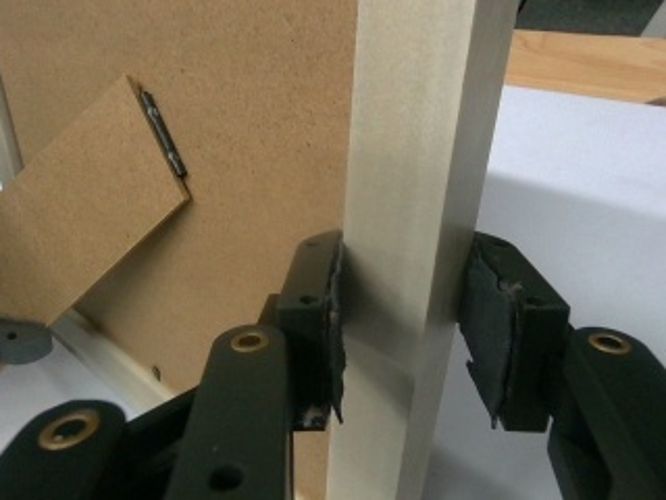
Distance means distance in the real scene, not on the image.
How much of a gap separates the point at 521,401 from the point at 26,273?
0.755 feet

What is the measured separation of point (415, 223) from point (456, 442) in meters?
0.12

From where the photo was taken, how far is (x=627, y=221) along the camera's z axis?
204mm

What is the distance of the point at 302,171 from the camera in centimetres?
12.9

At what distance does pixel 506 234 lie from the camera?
221 mm

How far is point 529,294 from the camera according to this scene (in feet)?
0.25

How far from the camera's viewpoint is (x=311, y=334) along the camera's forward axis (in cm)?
7.3

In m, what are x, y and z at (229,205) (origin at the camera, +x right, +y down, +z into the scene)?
(-0.036, -0.016, 0.162)

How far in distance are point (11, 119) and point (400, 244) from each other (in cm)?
26.4

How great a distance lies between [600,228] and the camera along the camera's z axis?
0.21m

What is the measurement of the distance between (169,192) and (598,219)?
0.19 meters

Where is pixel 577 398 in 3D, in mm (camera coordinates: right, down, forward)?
(35, 21, 62)

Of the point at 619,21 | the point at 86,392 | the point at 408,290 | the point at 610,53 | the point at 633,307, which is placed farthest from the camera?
the point at 619,21

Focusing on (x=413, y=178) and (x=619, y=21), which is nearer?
(x=413, y=178)

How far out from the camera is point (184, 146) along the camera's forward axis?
0.17 m

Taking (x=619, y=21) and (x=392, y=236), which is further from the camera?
(x=619, y=21)

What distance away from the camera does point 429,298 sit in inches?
3.42

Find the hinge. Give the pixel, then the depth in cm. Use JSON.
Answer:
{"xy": [165, 132], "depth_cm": 17.4}
